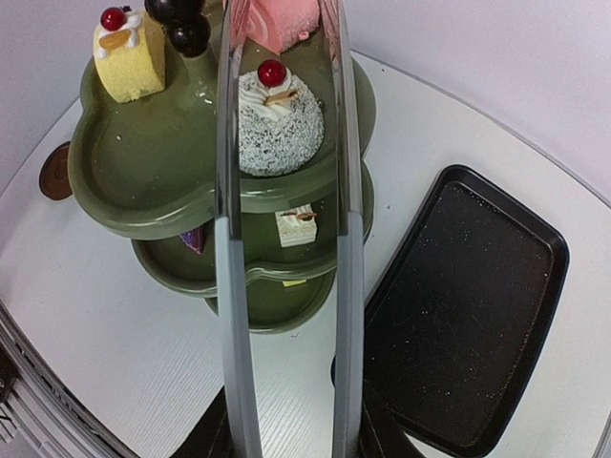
Operator: Someone wants to drag the grey cherry-topped cake to the black tray located at [468, 315]. Do they drag it right or left in the picture?
Robot: Right
Operator: Suppose the gripper extends 4.5 cm forward. Do the fingertips end up short of the point level with the grey cherry-topped cake?
Robot: Yes
Operator: Is the black tray located at [468, 315] located up or down from the grey cherry-topped cake, as seen in the picture?
Robot: Down
